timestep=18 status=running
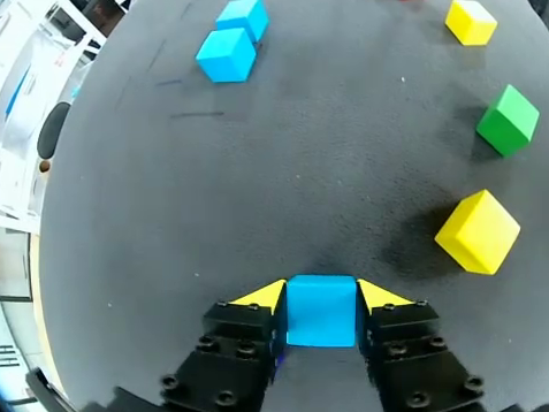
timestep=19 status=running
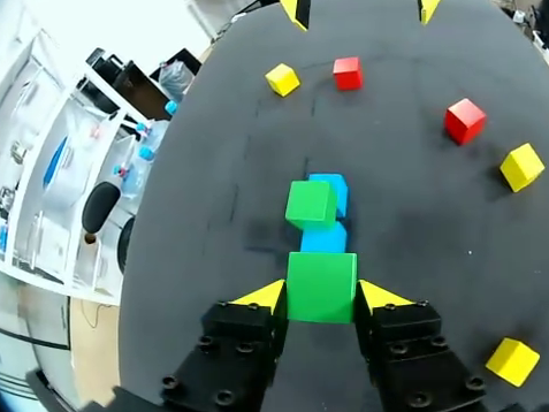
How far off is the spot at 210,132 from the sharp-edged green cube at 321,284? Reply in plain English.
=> Approximately 319 millimeters.
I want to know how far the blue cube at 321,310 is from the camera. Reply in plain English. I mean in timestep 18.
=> Somewhere near 97 millimeters.
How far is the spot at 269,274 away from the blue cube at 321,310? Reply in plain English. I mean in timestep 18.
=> 44 millimeters or so.
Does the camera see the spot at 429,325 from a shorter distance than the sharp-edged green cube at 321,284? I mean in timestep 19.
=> yes
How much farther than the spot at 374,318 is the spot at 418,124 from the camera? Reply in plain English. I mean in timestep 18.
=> The spot at 418,124 is 57 millimeters farther back.
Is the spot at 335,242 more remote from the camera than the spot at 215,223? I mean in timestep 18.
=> no
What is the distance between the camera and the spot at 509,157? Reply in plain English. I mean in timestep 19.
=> Depth: 133 millimeters.
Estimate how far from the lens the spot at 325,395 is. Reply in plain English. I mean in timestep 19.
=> The camera is 164 millimeters from the spot at 325,395.
